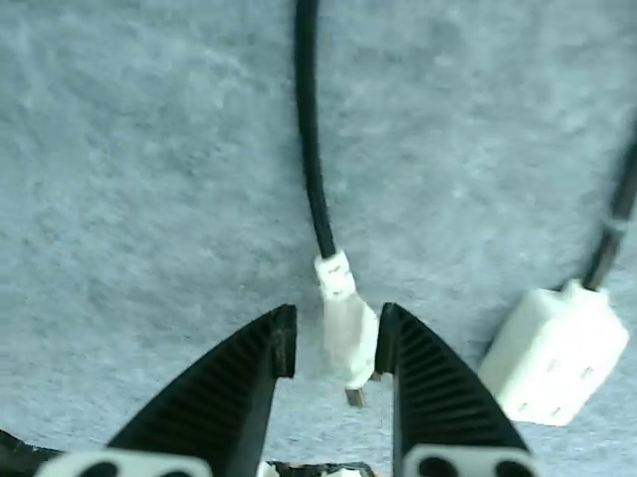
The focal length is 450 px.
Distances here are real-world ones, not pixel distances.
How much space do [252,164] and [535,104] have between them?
0.074 m

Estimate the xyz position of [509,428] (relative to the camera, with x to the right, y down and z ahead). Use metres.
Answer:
(0.034, 0.036, 0.086)

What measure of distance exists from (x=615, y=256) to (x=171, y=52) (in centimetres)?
13.8

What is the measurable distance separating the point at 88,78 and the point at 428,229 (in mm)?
100

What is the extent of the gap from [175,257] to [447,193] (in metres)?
0.089

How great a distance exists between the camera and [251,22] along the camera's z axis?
3.98 inches

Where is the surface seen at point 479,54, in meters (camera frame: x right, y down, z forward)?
(0.034, -0.043, 0.104)

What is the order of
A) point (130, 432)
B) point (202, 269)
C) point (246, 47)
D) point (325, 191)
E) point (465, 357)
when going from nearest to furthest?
point (130, 432) → point (246, 47) → point (325, 191) → point (202, 269) → point (465, 357)

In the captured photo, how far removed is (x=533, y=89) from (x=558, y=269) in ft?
0.210

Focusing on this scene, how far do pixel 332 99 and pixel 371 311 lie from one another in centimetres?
7.4

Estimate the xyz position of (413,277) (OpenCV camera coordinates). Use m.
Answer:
(0.028, 0.013, 0.150)

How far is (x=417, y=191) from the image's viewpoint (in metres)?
0.128

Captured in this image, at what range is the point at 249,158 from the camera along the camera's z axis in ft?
0.404

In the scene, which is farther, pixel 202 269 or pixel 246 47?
pixel 202 269

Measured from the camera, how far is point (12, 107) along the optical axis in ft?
0.382

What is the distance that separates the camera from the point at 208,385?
93mm

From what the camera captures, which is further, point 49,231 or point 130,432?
point 49,231

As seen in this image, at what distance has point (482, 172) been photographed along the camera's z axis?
0.123 m

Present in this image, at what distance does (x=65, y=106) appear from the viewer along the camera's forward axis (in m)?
0.116

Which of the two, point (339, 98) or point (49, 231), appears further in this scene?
point (49, 231)

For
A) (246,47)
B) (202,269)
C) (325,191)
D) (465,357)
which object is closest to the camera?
(246,47)

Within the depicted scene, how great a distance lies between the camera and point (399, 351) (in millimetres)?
108

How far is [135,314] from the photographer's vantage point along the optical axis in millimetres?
170
